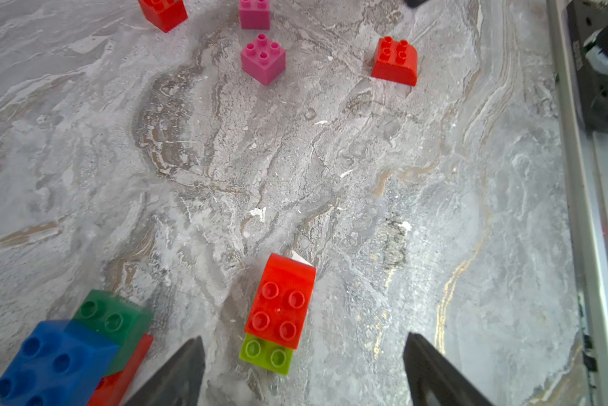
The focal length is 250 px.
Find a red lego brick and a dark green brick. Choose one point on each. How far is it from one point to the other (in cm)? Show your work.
Red lego brick: at (277, 316), depth ≈ 14.5 cm
Dark green brick: at (107, 313), depth ≈ 14.2 cm
Difference in the image plane ≈ 9.5 cm
Depth difference = 14.5 − 14.2 = 0.3 cm
Straight-line distance = √(difference in the image plane² + depth difference²) = √(9.5² + 0.3²) = 9.5 cm
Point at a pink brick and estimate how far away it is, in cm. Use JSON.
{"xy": [262, 55], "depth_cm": 23.5}
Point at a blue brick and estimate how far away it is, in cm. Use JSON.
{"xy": [47, 383], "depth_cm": 11.1}
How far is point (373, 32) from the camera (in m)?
0.29
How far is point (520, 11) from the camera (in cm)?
32.5
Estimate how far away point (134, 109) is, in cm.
22.9
